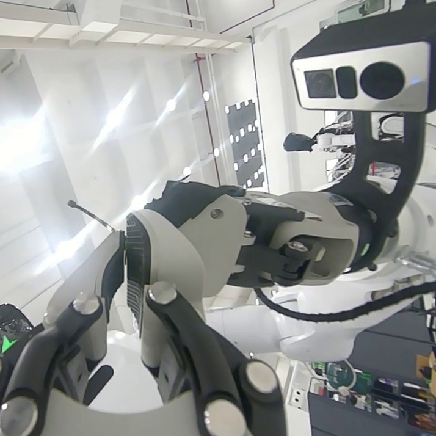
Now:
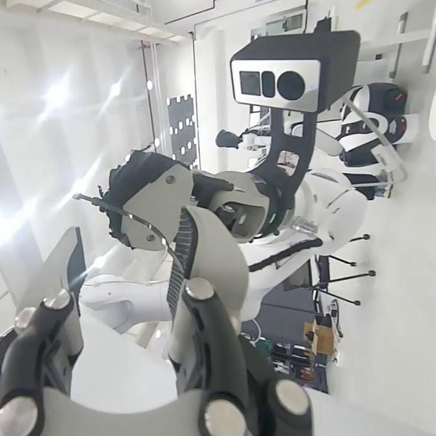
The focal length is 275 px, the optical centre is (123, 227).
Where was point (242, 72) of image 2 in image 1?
[308, 73]
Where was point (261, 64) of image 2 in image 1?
[334, 59]
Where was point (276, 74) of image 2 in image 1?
[357, 68]
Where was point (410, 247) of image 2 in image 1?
out of view
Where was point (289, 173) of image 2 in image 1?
[387, 190]
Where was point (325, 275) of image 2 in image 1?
out of view
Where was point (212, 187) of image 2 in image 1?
[274, 218]
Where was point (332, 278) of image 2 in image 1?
out of view
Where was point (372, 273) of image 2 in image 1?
out of view
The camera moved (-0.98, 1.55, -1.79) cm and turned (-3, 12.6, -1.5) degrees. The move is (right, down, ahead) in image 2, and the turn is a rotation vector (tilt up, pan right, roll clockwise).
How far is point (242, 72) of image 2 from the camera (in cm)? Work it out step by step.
Same point in image 1: (308, 73)
Lens distortion: small
Corrected for the turn = (308, 73) rotated by (3, -12.6, 1.5) degrees = (238, 76)
Shift in x = 238 - 242 = -4 px, too small to triangulate
Estimated depth: about 19.8 cm
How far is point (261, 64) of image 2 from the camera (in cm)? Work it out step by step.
Same point in image 1: (334, 59)
Lens distortion: small
Corrected for the turn = (334, 59) rotated by (3, -12.6, 1.5) degrees = (259, 67)
Shift in y = 67 - 64 = 3 px, too small to triangulate
Estimated depth: about 18.5 cm
